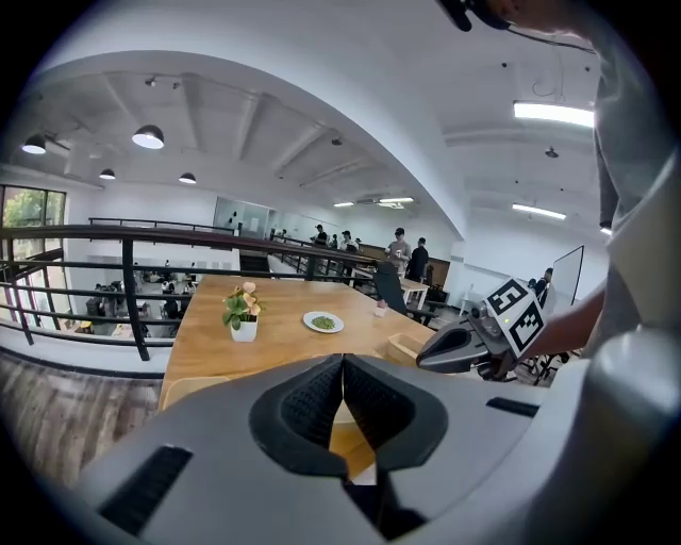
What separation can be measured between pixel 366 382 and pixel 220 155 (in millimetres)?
6414

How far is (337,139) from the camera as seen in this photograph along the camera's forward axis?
95.00 inches

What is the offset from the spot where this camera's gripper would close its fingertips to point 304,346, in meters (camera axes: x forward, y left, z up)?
(0.332, 0.110, -0.161)

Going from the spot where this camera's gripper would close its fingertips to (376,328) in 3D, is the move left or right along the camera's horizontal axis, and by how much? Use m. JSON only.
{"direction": "right", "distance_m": 0.149}

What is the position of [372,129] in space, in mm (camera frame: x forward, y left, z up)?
(1250, -329, 1430)

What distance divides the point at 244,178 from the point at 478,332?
644.0 centimetres

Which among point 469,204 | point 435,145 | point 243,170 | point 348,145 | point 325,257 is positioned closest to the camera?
point 325,257

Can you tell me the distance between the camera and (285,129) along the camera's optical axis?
110.74 inches

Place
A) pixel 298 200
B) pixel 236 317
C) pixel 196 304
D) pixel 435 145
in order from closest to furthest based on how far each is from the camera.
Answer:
1. pixel 236 317
2. pixel 196 304
3. pixel 435 145
4. pixel 298 200

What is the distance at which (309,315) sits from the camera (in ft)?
2.021

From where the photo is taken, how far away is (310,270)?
131.2 centimetres

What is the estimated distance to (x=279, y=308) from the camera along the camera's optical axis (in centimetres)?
64.0

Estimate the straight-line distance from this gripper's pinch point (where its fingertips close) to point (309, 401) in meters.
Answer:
0.049

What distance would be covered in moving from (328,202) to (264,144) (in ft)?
10.179

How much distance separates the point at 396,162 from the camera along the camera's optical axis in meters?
1.611

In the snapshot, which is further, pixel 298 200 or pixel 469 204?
pixel 298 200

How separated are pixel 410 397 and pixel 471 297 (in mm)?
4907

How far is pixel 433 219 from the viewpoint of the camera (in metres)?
4.635

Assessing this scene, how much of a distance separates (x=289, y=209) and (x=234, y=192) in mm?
2066

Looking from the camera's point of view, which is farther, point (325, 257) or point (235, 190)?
point (235, 190)

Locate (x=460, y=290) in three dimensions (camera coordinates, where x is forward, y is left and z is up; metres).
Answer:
(3.853, -3.364, -0.456)

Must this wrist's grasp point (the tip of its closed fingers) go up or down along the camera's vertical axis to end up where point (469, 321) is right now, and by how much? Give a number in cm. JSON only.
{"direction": "down", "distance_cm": 2.6}

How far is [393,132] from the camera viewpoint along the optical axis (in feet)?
4.733

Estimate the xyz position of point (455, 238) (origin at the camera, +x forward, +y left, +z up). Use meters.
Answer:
(4.066, -3.422, 1.027)

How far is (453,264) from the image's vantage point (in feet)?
13.459

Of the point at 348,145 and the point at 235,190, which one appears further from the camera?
the point at 235,190

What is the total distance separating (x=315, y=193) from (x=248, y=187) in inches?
97.85
